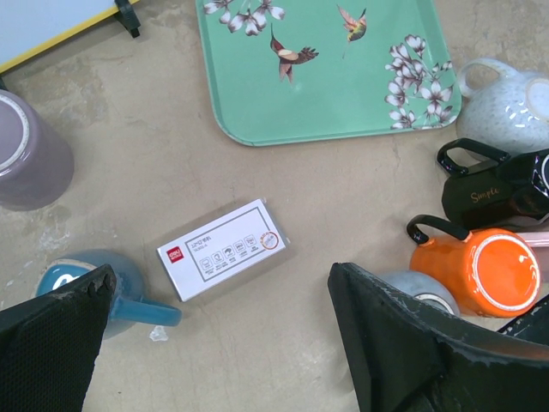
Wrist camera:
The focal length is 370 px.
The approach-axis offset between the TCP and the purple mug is 14.5 centimetres.
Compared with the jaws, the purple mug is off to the left.
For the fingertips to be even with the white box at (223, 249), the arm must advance 12.6 centimetres.
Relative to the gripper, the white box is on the left.
